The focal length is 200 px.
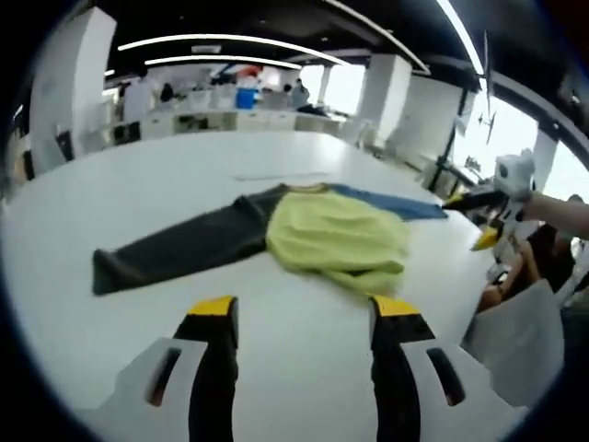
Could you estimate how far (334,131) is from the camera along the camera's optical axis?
2.788m

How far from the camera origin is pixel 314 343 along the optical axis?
0.613 feet

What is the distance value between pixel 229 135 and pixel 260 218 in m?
0.683

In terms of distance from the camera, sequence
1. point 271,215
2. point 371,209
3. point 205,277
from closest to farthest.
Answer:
point 205,277 → point 271,215 → point 371,209

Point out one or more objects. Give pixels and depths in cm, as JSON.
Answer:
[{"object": "dark sleeve", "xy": [175, 252], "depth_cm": 24.6}, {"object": "garment", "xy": [336, 234], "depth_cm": 31.6}, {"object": "large white bench", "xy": [137, 185], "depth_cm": 36.7}, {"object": "blue sleeve", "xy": [386, 202], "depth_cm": 52.5}]

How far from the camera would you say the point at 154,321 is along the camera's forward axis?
0.154 m

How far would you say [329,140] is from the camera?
1.073 meters

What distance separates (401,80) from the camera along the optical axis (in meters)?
3.177

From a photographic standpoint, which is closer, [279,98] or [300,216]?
[300,216]

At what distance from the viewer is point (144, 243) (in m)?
0.239

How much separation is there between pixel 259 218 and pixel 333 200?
0.622ft

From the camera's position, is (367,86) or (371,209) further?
(367,86)

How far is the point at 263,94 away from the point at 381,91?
275.4cm

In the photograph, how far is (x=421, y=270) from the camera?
12.42 inches

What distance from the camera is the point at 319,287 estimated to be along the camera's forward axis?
25.7cm

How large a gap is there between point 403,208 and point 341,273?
36.2cm

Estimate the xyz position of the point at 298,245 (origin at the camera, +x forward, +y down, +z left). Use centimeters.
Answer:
(30.7, 4.7, 0.6)

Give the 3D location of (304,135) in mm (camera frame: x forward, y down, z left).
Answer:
(1061, -459, -10)
